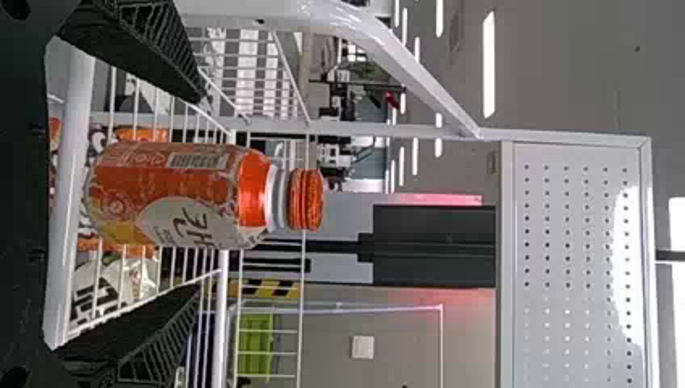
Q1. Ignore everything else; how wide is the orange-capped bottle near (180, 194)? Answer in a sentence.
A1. I'd say 0.059 meters.

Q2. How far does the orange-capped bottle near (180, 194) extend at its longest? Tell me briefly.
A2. Roughly 0.130 meters.

